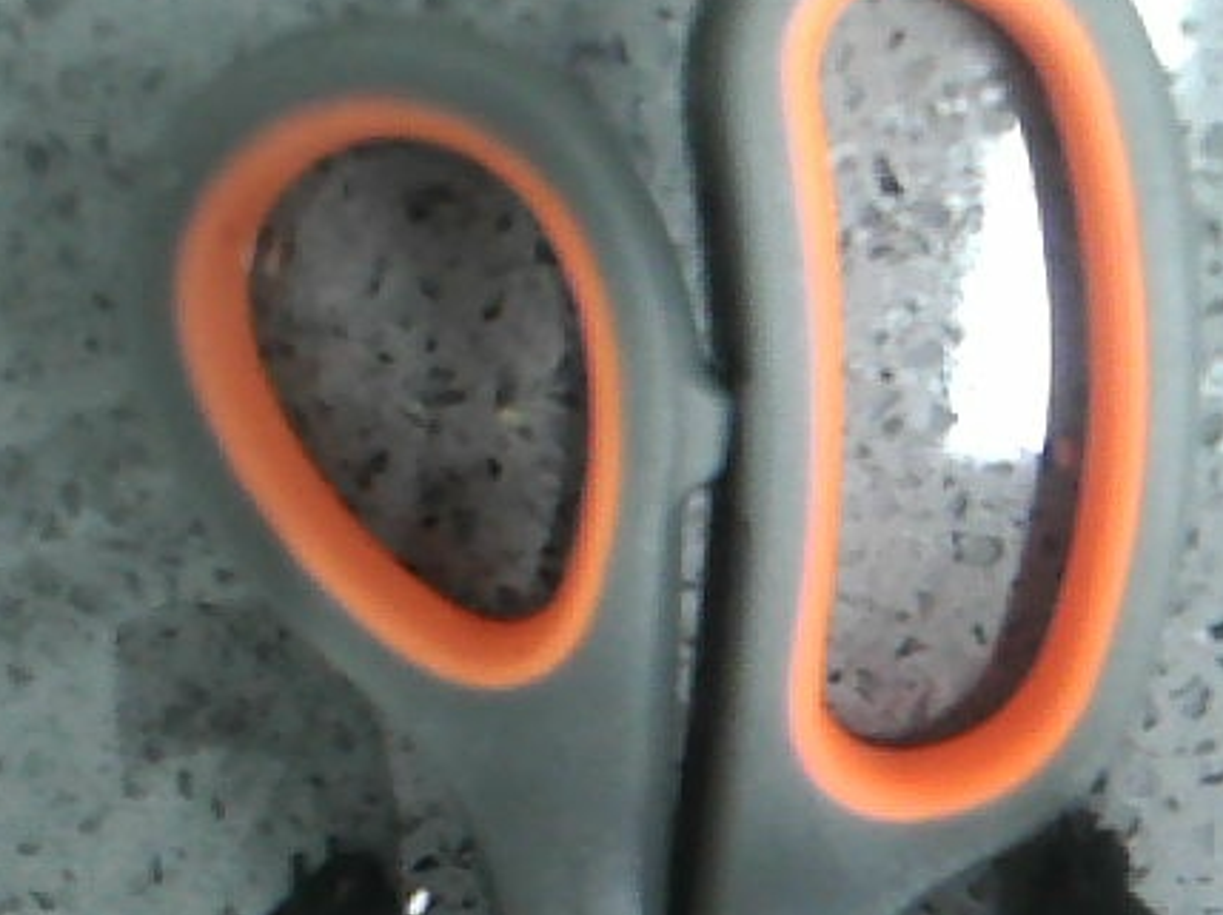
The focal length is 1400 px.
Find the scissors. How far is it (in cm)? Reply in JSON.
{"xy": [734, 845], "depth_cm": 11.2}
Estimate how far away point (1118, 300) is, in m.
0.105
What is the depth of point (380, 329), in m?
0.111
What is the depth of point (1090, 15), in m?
0.099
